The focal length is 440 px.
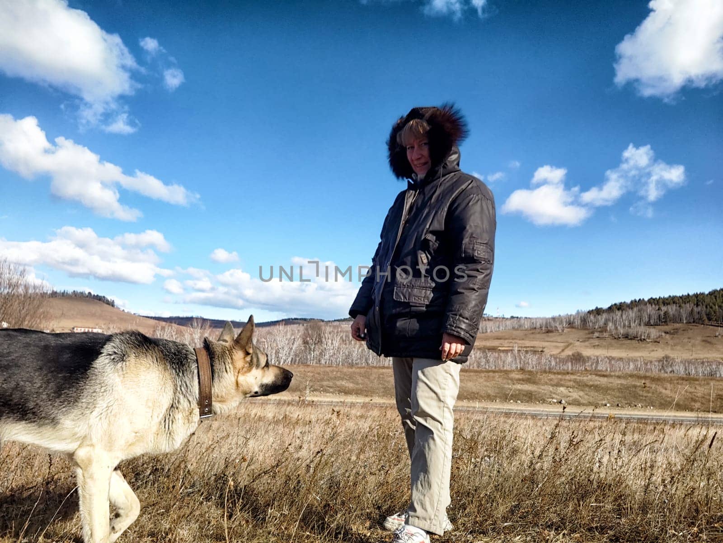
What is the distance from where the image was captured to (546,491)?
13.5 ft

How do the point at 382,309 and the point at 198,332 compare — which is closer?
the point at 382,309

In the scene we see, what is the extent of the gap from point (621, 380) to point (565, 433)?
42183mm

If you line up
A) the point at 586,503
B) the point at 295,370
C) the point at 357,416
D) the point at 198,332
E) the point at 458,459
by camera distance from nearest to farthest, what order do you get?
the point at 586,503 → the point at 458,459 → the point at 357,416 → the point at 295,370 → the point at 198,332

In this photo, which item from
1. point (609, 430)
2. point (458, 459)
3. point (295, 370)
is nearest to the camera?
point (458, 459)

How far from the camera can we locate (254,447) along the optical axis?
5.66 meters

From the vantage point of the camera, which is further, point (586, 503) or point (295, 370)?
point (295, 370)

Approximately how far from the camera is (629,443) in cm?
800

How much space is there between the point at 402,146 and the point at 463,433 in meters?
4.18

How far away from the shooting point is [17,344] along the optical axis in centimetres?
323

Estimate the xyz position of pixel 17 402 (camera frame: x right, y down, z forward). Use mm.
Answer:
(-2426, 919, 3129)

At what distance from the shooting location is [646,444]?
5047 millimetres

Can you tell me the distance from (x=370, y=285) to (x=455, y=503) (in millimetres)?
2109

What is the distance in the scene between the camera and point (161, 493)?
393 cm

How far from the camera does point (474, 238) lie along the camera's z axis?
10.5 ft

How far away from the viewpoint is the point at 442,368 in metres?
3.23

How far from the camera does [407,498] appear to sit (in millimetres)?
4027

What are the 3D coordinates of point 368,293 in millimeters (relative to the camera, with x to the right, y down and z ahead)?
(70, 209, 4152)

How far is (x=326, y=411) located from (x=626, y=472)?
40.4 feet

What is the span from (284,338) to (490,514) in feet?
219

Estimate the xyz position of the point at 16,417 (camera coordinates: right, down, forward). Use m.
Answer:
(-2.45, 1.04, 3.14)

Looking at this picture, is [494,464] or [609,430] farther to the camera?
[609,430]

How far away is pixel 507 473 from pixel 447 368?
6.31ft
